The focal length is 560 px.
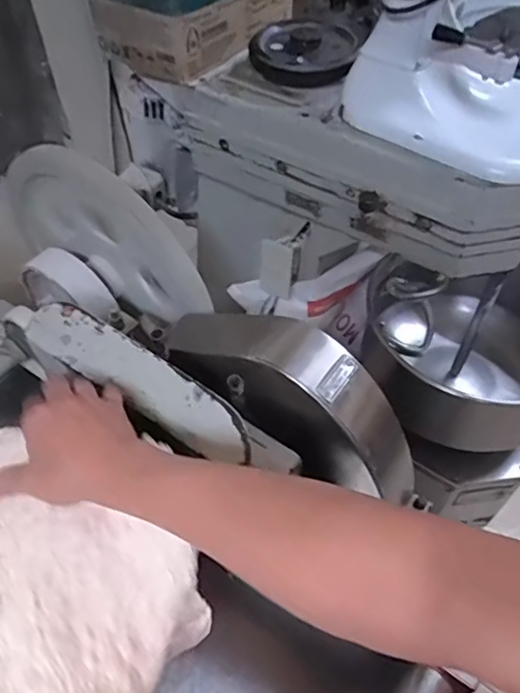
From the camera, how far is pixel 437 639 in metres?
0.297

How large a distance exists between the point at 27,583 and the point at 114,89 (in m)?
1.210

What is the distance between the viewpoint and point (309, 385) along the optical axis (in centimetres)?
60.2

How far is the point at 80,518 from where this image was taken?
0.482 m

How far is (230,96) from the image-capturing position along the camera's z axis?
0.977 m

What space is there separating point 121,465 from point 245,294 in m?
0.726

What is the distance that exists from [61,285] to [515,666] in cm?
75.2

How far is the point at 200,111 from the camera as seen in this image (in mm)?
1023

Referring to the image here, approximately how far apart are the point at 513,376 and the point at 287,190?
0.717 meters

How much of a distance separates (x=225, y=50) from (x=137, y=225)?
469 mm

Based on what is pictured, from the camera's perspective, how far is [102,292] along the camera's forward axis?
866 mm

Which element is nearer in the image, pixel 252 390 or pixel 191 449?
pixel 191 449

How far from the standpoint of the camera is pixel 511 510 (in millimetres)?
1595

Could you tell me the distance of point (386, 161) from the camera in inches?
33.77

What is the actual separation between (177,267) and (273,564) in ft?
1.756

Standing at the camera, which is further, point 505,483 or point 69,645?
point 505,483

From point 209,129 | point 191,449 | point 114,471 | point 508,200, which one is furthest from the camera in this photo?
point 209,129

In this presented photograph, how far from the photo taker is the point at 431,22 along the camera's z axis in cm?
79.4

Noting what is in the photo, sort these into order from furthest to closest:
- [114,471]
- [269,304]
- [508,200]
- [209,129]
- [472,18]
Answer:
[269,304], [209,129], [472,18], [508,200], [114,471]

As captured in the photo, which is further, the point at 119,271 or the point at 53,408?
the point at 119,271

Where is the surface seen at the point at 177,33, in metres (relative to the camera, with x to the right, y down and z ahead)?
(-0.141, -0.537, 0.954)

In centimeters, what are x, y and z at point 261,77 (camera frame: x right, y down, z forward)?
(0.3, -49.8, 102.9)

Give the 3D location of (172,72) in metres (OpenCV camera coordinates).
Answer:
(-0.158, -0.493, 1.001)
